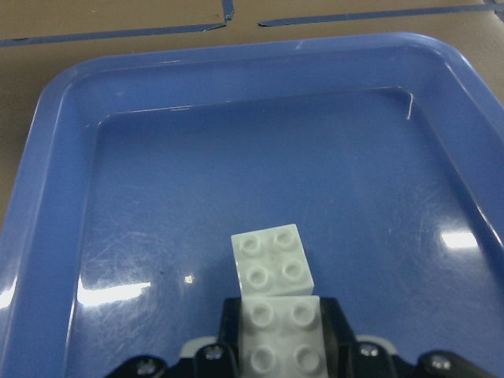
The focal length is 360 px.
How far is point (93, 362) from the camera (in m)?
0.160
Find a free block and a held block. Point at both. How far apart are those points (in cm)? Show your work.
Free block: pixel (272, 258), depth ≈ 16.6 cm
Held block: pixel (280, 338), depth ≈ 14.0 cm
Difference across the image ≈ 2.6 cm
Depth difference = 16.6 - 14.0 = 2.6 cm
Total distance = √(difference across the image² + depth difference²) = √(2.6² + 2.6²) = 3.7 cm
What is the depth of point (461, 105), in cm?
21.9
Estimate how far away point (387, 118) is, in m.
0.245
